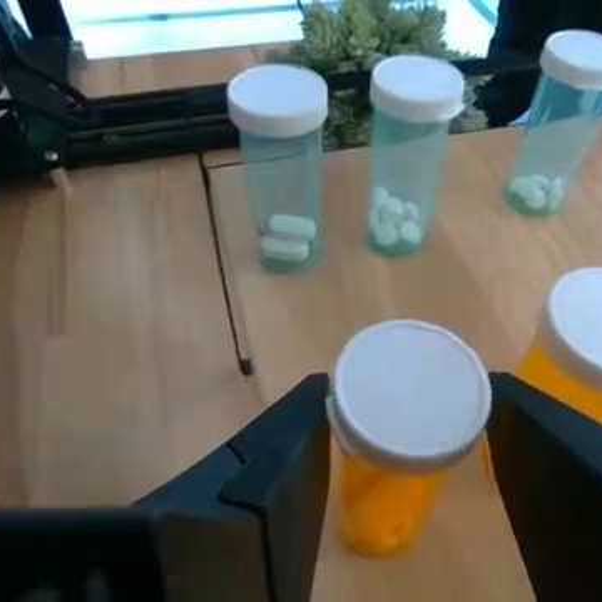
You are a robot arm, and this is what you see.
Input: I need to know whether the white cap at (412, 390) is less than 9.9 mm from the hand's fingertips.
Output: nope
